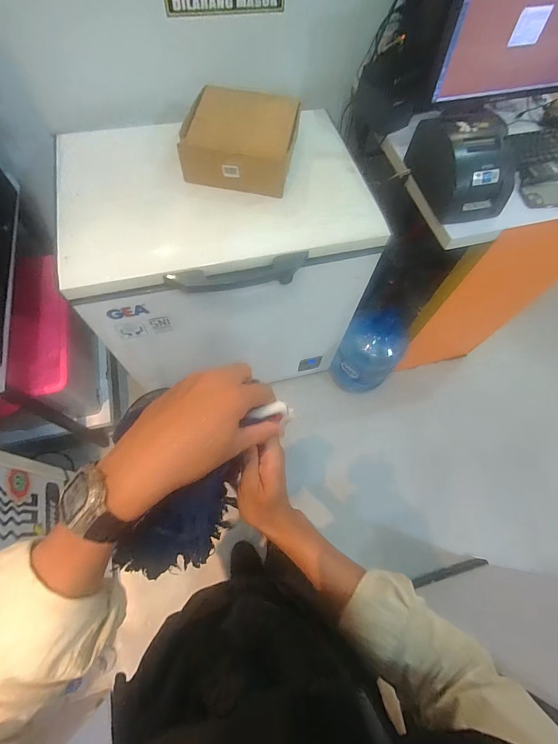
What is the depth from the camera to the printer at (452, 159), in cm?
82.0
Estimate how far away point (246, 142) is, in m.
0.836
